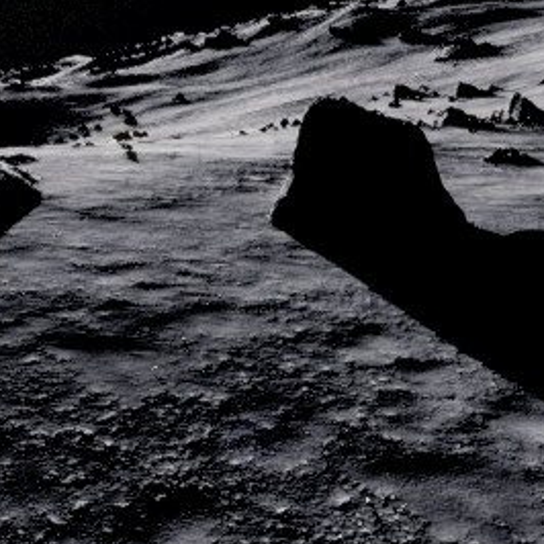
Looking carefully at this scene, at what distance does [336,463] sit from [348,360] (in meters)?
1.98

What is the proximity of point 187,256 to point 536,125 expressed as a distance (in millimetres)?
27508

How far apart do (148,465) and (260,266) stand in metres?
5.50

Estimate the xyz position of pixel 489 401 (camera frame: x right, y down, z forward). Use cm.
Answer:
(233, 143, 760)

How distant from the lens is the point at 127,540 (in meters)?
5.39

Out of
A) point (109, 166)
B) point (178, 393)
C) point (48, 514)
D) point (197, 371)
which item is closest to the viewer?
point (48, 514)

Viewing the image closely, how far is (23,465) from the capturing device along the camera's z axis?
612 centimetres

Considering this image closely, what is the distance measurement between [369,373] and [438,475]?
183 centimetres

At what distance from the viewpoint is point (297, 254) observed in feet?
39.5

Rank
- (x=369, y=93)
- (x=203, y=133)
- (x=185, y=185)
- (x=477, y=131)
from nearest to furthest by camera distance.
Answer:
(x=185, y=185), (x=477, y=131), (x=203, y=133), (x=369, y=93)

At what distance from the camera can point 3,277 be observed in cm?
1015

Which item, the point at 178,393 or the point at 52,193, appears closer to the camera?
the point at 178,393

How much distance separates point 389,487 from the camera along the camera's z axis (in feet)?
20.5

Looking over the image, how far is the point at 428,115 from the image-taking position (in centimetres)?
4324

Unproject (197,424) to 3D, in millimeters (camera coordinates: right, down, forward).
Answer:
(-819, 1621, 6907)

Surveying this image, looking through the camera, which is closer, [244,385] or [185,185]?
[244,385]

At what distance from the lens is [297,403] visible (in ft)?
24.2

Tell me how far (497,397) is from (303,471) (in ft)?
8.51

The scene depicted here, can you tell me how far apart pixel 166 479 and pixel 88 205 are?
982 centimetres

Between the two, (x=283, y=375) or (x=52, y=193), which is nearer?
(x=283, y=375)

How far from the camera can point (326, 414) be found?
23.7 feet

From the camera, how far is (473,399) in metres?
7.63

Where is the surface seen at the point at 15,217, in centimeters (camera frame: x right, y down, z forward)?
(-550, -116, 1335)
